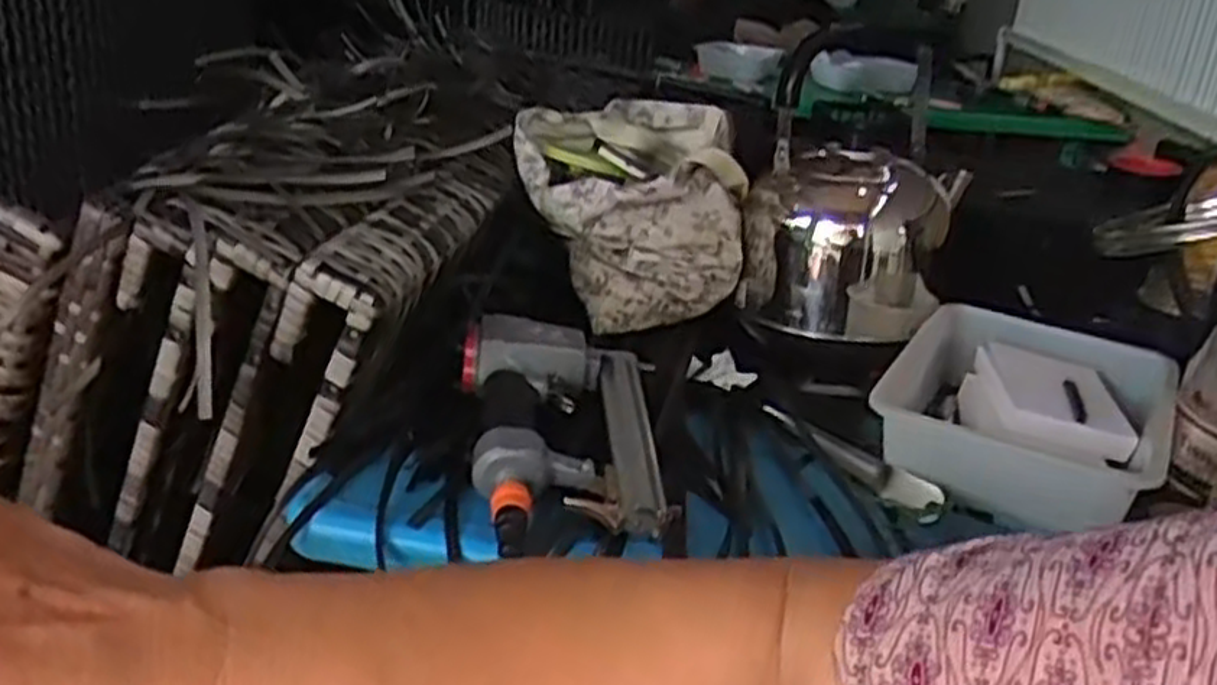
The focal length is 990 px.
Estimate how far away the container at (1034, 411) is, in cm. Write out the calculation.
Endpoints: (872, 389), (1170, 464)
Physical size: about 25.6 cm
Size in the image = sqrt((1170 - 872)^2 + (464 - 389)^2) = 307 px
Distance = focal length * physical size / size in the image = 990 * 25.6 / 307 = 82.6 cm
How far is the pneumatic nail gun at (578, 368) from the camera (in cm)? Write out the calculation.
Endpoints: (506, 314), (506, 553)
Physical size: about 18.1 cm
Size in the image = 553 - 314 = 239 px
Distance = focal length * physical size / size in the image = 990 * 18.1 / 239 = 75.0 cm
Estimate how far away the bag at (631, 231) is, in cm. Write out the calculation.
Endpoints: (621, 98), (621, 334)
Physical size: about 24.0 cm
Size in the image = 334 - 98 = 236 px
Distance = focal length * physical size / size in the image = 990 * 24.0 / 236 = 100.7 cm
